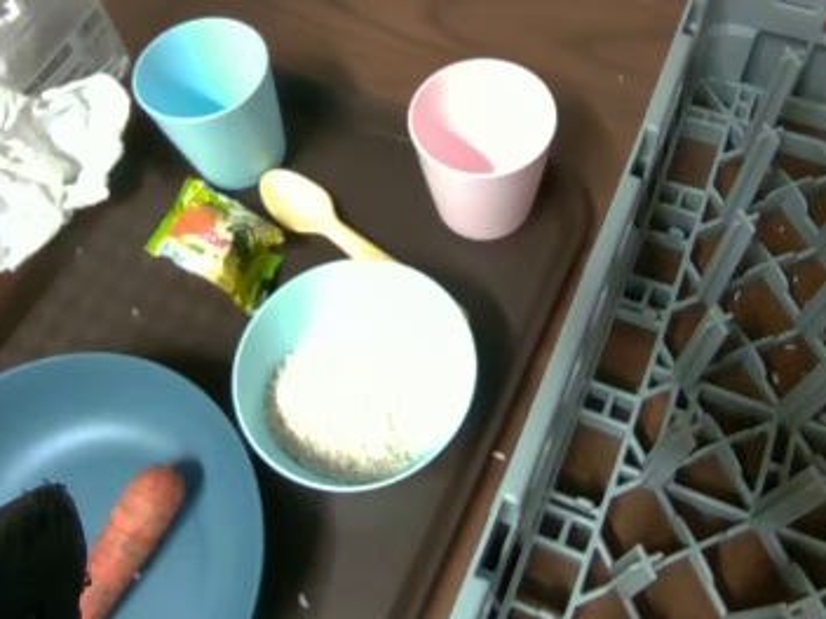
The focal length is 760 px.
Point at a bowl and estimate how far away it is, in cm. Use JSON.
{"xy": [362, 315], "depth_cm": 41.5}
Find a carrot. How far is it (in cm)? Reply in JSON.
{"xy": [153, 495], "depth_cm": 37.0}
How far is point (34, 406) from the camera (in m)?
0.40
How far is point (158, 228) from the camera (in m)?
0.47
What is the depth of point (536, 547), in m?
0.36
